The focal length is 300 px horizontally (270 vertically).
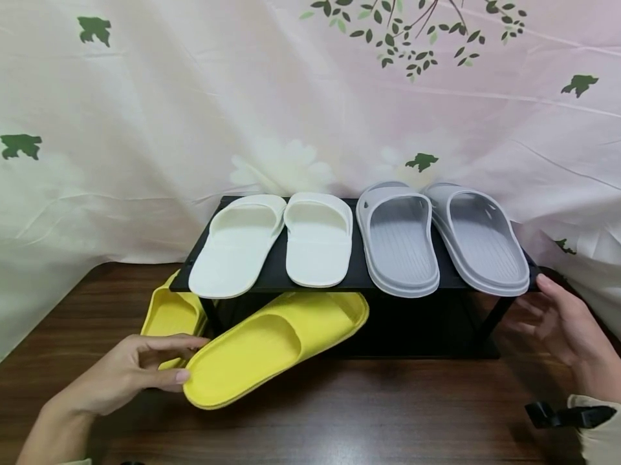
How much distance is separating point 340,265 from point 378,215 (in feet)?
0.46

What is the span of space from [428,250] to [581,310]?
18.6 cm

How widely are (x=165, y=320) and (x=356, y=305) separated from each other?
0.33 m

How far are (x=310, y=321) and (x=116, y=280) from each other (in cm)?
47.8

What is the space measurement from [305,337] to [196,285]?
13.9 cm

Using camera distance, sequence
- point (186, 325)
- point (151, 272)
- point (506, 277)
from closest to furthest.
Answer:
point (506, 277)
point (186, 325)
point (151, 272)

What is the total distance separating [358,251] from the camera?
0.40 metres

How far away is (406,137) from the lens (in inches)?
17.60

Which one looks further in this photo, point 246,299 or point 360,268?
point 246,299

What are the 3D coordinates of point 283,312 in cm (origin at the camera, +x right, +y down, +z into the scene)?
(-3.1, 10.6, 36.3)

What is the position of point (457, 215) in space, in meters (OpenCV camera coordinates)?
(0.240, -0.031, 0.462)

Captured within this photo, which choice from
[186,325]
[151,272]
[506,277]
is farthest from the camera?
[151,272]

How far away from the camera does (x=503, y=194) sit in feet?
1.57

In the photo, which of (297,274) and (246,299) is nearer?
(297,274)

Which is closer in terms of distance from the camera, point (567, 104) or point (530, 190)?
point (567, 104)

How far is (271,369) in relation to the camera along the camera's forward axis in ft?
1.20

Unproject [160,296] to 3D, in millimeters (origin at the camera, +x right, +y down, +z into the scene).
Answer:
(-259, 125, 554)

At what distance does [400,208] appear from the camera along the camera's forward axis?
477 millimetres

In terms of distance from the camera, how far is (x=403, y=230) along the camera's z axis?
1.387 ft

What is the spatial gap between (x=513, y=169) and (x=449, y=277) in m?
0.25

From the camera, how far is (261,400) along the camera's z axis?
0.43 m

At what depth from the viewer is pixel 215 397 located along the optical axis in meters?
0.36

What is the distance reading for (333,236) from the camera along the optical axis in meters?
0.42
